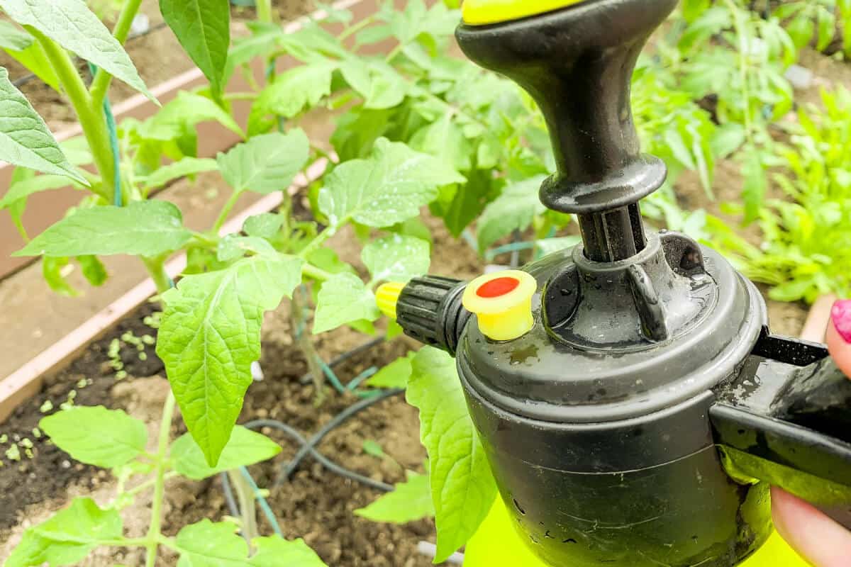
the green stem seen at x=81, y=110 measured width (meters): 0.010
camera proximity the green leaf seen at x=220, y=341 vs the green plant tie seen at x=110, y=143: green leaf
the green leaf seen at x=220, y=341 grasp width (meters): 0.040
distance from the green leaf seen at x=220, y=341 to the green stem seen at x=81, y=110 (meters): 0.125
